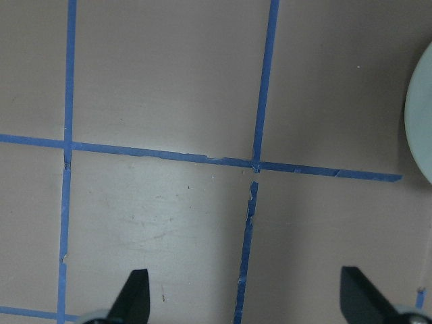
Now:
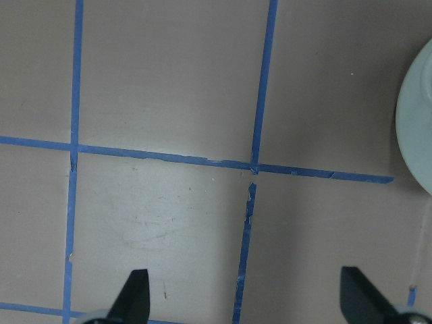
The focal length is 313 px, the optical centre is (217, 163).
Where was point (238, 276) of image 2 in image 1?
[239, 278]
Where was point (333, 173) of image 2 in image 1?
[338, 171]
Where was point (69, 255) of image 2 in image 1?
[64, 256]
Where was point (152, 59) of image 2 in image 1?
[148, 52]
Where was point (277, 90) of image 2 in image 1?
[280, 84]
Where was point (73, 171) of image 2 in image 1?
[67, 170]
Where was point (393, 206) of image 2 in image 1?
[401, 206]
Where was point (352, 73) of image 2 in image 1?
[358, 67]
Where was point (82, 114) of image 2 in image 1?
[75, 110]
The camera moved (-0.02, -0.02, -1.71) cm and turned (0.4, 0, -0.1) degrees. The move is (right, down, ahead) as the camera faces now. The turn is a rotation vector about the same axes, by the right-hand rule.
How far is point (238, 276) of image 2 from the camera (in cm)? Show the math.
Match in image 1: (239, 278)
Lens distortion: small
With the camera's turn undone = (239, 278) rotated by (-0.4, 0, 0.1) degrees = (239, 281)
Shift in y = 281 - 276 = 5 px, too small to triangulate
Estimated depth ≈ 43.2 cm
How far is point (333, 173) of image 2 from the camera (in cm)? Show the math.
Match in image 1: (338, 171)
Lens distortion: small
With the camera's turn undone = (338, 171) rotated by (-0.4, 0, 0.1) degrees = (338, 173)
Shift in x = 338 - 333 = 5 px, too small to triangulate
Estimated depth ≈ 41.0 cm
